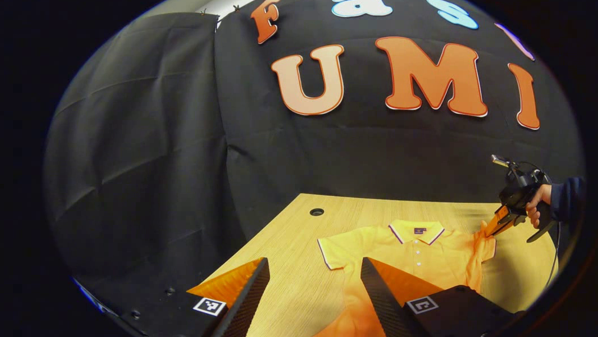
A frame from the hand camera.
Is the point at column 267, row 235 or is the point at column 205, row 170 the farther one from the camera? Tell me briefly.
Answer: The point at column 205, row 170.
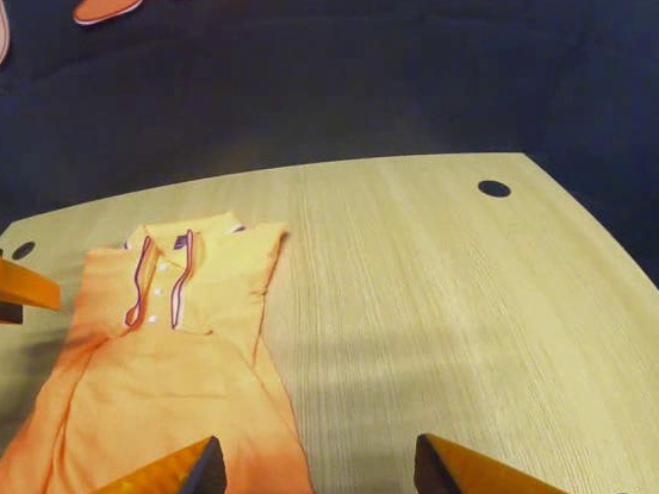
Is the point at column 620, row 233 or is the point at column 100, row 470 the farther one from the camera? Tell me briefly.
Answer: The point at column 620, row 233.
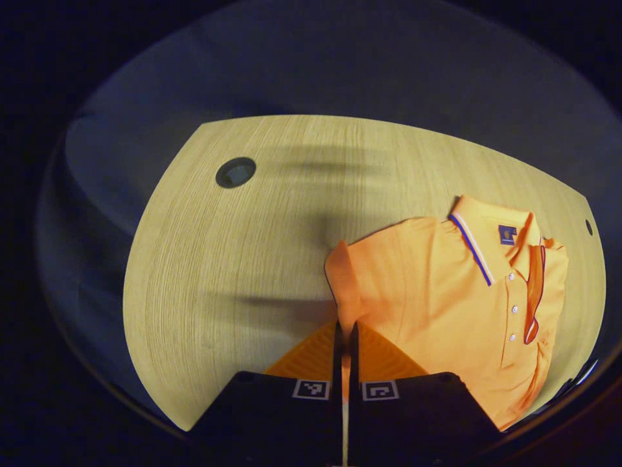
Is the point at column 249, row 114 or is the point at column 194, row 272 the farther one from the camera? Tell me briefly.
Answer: The point at column 249, row 114.
